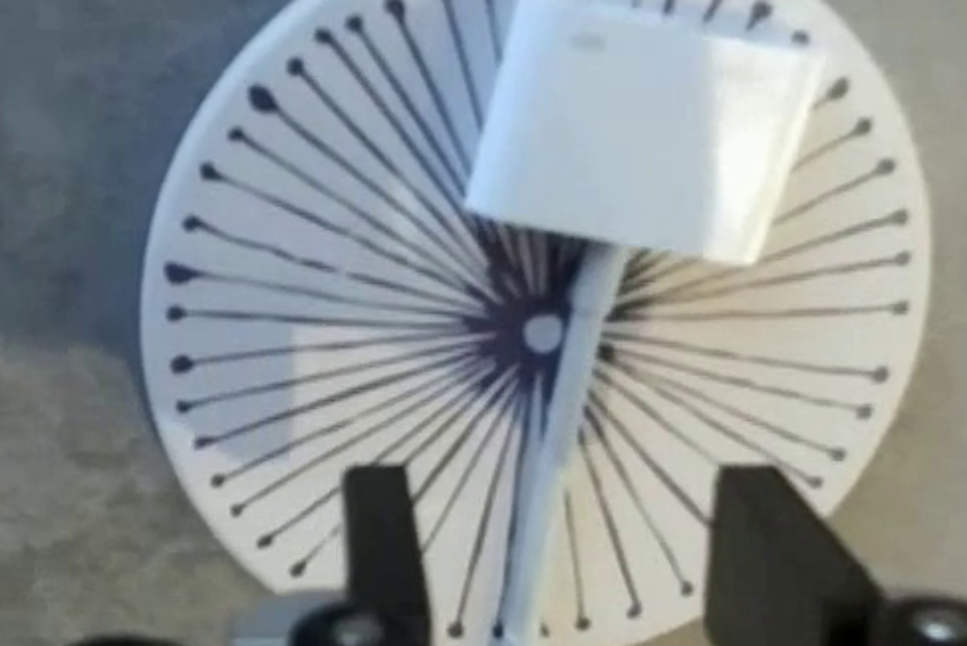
Q: Which one, the white block located at column 648, row 114 or the patterned round disc, is not the leftmost of the two?
A: the white block
Q: If a sideways scanning beam hits the white block located at column 648, row 114 after the patterned round disc, is it travelling toward the left or right?
A: right
